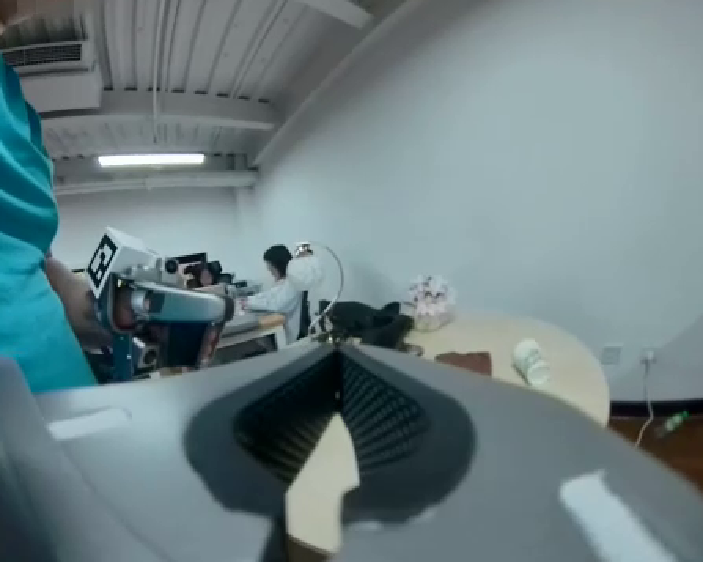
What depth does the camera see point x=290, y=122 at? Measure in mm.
Around 2070 millimeters.
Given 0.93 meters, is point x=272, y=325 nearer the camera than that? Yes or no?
No
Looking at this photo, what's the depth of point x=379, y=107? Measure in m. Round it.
1.37 meters, roughly.
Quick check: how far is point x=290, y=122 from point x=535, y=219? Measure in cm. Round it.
Around 233 centimeters, point to point.
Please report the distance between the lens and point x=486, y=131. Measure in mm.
Somewhere near 964 millimeters.
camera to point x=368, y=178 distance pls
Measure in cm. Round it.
Around 163 centimeters.
